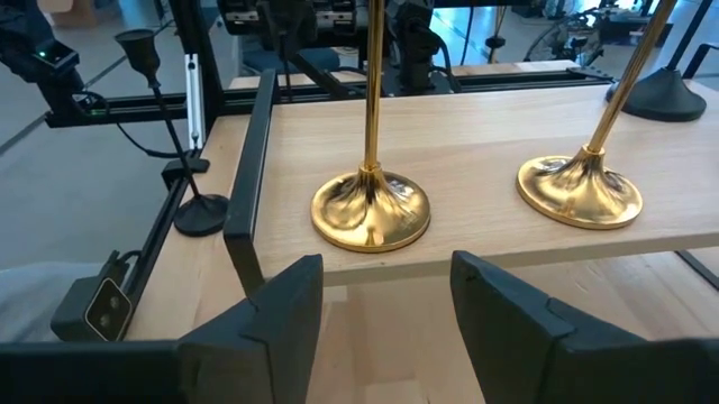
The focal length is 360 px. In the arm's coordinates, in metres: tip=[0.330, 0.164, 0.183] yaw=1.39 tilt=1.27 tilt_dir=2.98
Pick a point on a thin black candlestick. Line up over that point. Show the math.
Thin black candlestick: pixel (680, 51)
Spot straight below the gripper: (388, 361)
Gap right in the image ≈ 0.275 m
Gap up in the image ≈ 0.263 m
Image right, in the arm's axes = (cos(yaw), sin(yaw)) = (cos(1.39), sin(1.39)) = (0.180, 0.984)
Image up, in the arm's axes = (-sin(yaw), cos(yaw)) = (-0.984, 0.180)
Move = gap right · image right + gap up · image up = 0.275 · (0.180, 0.984) + 0.263 · (-0.984, 0.180) = (-0.209, 0.318) m
Target = tip + move = (0.330, 0.164) + (-0.209, 0.318) = (0.121, 0.482) m
Length of the move = √((-0.209)² + 0.318²) = 0.381 m
Lined up to begin with (within 0.02 m)? 0.381 ≥ 0.02, so no
